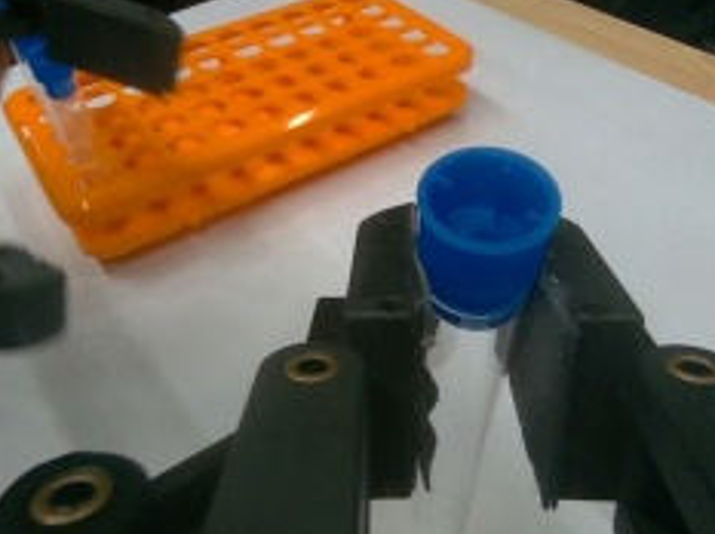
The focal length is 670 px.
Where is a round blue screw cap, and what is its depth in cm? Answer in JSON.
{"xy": [486, 191], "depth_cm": 8.2}
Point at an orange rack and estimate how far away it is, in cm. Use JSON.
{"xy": [320, 78], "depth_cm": 37.1}
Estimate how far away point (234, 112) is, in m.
0.35
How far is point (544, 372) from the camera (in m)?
0.08
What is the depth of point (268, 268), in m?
0.33
